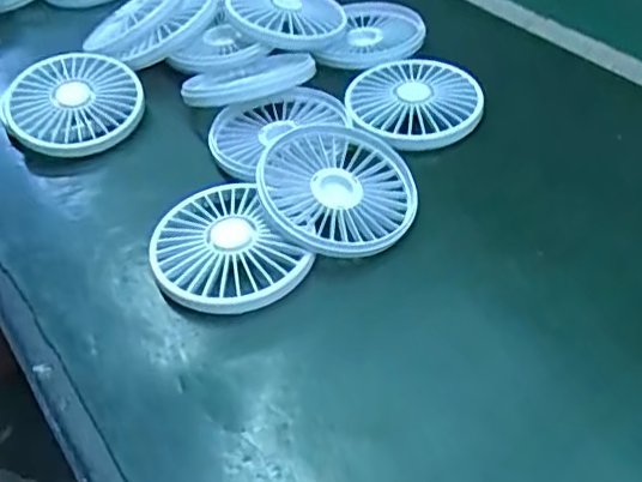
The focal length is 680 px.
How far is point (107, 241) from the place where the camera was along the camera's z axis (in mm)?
391

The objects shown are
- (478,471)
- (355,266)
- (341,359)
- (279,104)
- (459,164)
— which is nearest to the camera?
(478,471)

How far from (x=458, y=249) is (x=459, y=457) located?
0.112 metres

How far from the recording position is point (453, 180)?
1.353 ft

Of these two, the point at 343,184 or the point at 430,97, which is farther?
the point at 430,97

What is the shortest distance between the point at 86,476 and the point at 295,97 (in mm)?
277

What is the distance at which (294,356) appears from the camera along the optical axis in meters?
0.324

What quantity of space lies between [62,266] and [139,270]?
0.140 ft

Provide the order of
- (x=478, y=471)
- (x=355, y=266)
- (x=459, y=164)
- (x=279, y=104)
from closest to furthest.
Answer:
(x=478, y=471) → (x=355, y=266) → (x=459, y=164) → (x=279, y=104)

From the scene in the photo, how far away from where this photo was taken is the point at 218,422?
0.302 metres

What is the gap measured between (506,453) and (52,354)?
21.7 centimetres

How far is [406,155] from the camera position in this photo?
1.416 ft

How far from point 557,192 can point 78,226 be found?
28.3 cm

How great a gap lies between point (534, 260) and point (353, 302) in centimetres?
9.7

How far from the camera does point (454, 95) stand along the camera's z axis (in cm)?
45.3

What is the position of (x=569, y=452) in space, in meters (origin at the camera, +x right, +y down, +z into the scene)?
(0.104, 0.088, 0.286)

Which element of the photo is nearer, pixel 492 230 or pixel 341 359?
pixel 341 359

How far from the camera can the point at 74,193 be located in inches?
16.90

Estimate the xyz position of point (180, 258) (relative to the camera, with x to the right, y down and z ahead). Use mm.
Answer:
(-76, 9, 367)

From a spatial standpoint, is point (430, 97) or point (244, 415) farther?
point (430, 97)

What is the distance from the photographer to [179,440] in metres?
0.299

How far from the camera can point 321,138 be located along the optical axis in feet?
1.347

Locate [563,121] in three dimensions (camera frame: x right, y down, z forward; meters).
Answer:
(0.160, -0.078, 0.451)
